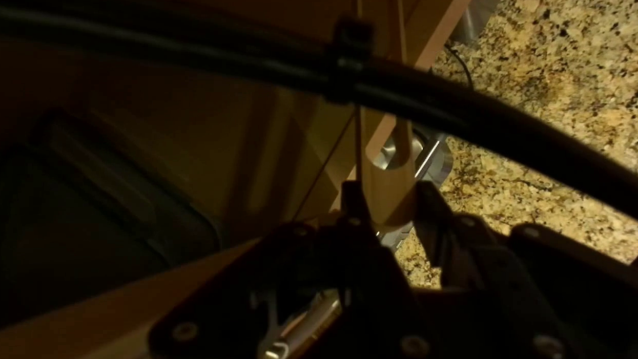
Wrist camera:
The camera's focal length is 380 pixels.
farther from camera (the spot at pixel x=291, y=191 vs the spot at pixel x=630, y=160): The spot at pixel x=630, y=160.
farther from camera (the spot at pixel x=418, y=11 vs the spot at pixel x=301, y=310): The spot at pixel x=418, y=11.
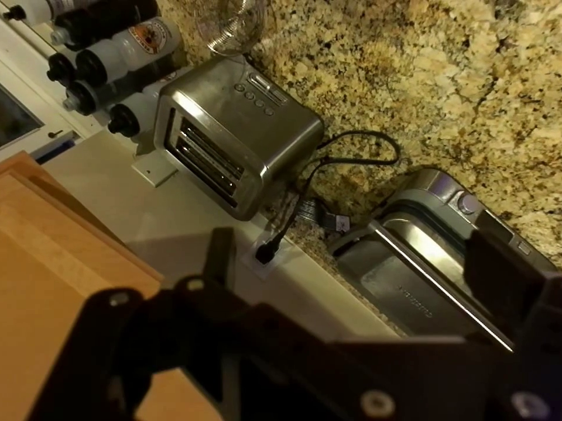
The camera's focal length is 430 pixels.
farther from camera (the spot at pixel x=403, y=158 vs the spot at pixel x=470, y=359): The spot at pixel x=403, y=158.
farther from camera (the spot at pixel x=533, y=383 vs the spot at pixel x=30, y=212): The spot at pixel x=30, y=212.
